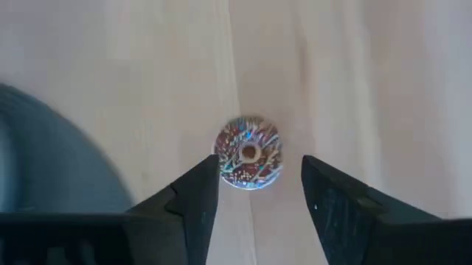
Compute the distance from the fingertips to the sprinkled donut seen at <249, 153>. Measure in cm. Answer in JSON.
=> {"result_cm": 6.0}
